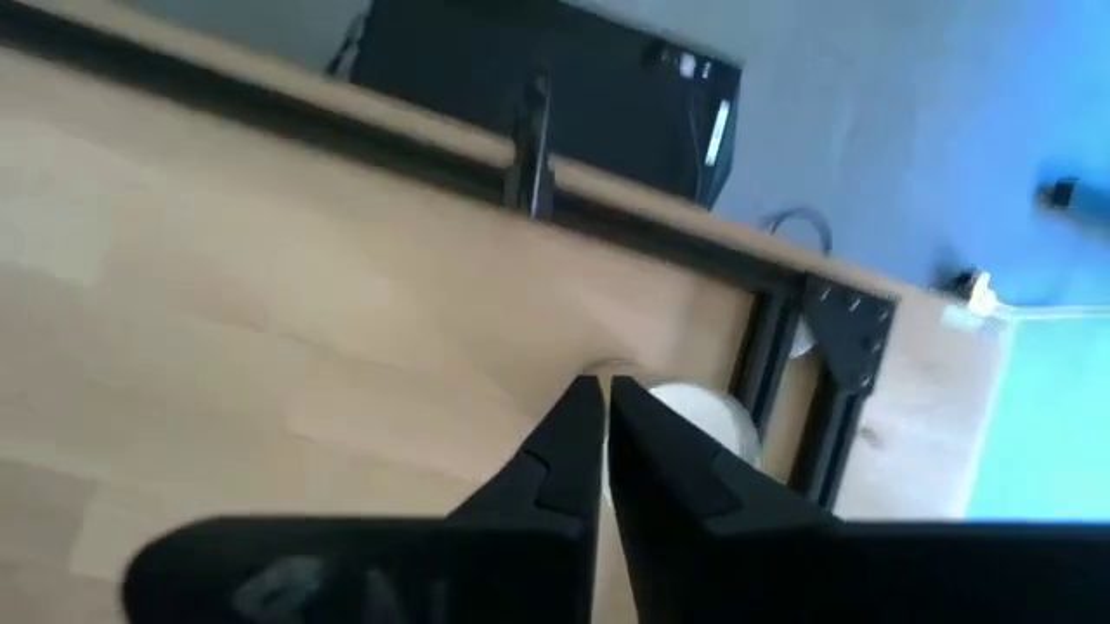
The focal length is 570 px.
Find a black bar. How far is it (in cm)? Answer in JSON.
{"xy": [772, 323], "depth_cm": 32.4}
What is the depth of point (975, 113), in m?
1.307
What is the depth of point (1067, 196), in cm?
130.0
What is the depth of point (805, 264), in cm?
32.9
